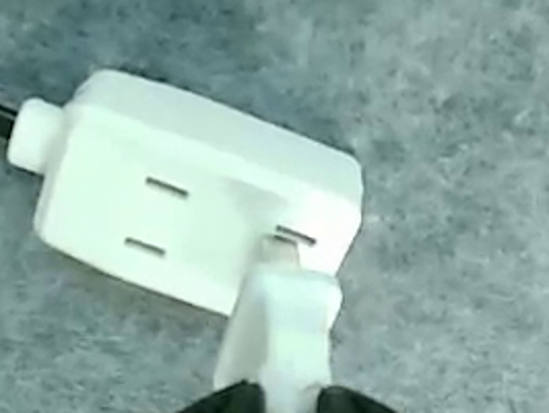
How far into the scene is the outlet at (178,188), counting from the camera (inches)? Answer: Close to 5.8 in.
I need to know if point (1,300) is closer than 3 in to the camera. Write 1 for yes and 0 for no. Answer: 0
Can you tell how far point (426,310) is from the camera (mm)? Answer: I'd say 172 mm.
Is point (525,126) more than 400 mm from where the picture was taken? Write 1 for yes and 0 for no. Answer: 0
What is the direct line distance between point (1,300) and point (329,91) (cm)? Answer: Roughly 7.5 cm in a straight line.
